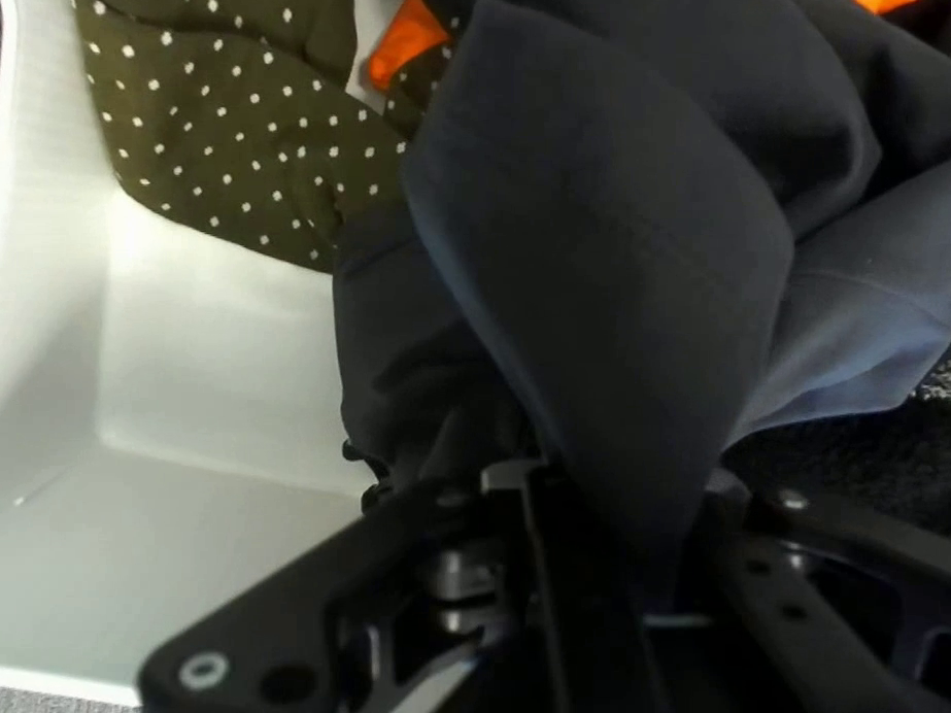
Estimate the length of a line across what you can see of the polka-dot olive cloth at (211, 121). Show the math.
Actual size ≈ 10.9 cm
Endpoints: (100, 121), (392, 121)
Size in the image = 392 - 100 = 292 px
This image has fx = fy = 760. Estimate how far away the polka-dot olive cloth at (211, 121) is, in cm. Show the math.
Distance = focal length · actual size / size in the image = 760 · 10.9 / 292 = 28.4 cm
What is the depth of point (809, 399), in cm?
16.6
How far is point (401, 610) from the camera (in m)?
0.112
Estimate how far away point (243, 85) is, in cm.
27.9
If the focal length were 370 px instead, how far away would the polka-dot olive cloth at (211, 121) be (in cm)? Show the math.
Distance = focal length · actual size / size in the image = 370 · 10.9 / 292 = 13.8 cm
